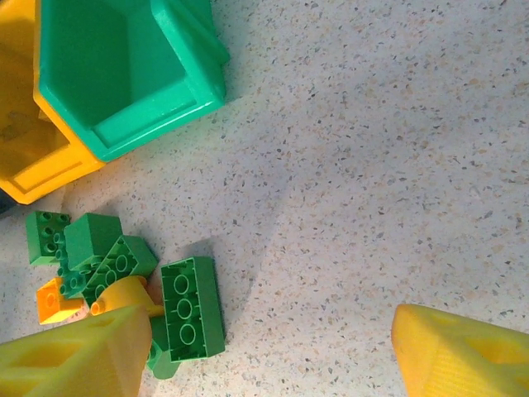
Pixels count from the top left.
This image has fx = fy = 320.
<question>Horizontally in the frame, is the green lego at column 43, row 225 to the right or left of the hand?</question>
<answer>Left.</answer>
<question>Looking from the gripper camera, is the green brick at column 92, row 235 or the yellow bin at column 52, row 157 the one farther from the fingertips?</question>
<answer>The yellow bin.</answer>
